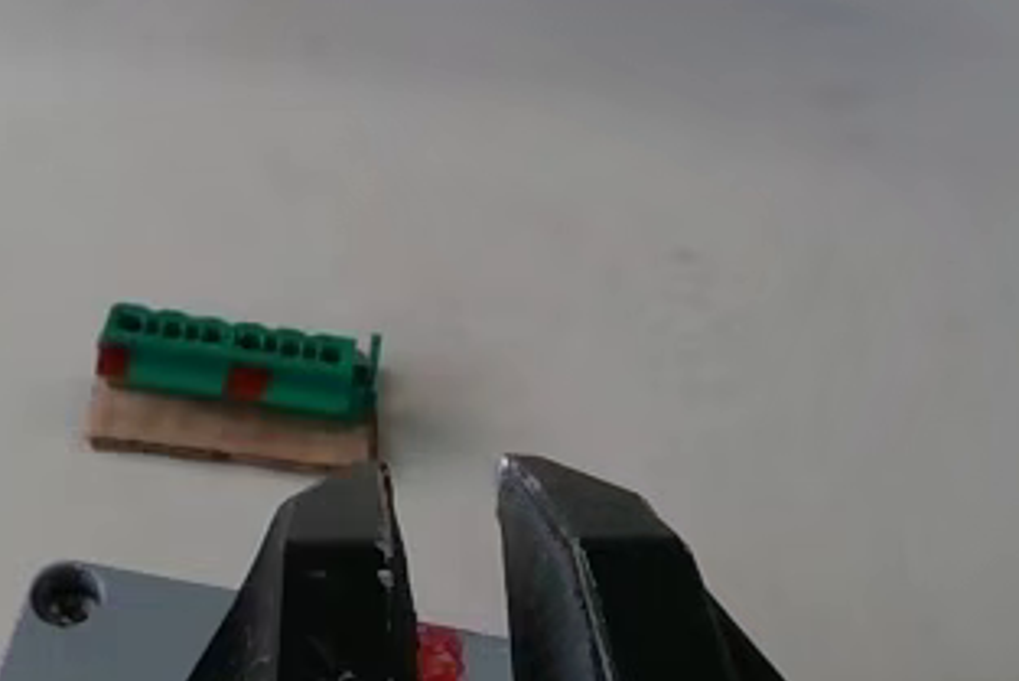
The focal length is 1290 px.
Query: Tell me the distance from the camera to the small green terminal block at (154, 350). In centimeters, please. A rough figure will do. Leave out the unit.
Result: 22
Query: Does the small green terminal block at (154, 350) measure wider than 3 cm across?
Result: no
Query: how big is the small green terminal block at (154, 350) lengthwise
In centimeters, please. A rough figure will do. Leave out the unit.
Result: 5
